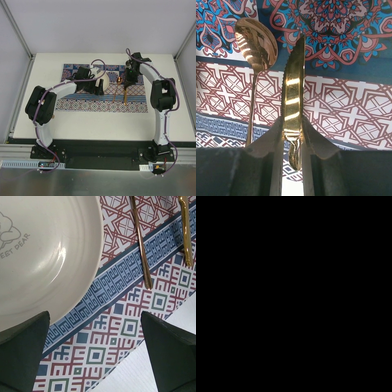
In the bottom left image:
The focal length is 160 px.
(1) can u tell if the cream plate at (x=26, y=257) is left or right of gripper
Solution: Left.
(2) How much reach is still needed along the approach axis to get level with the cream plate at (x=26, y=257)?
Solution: About 5 centimeters.
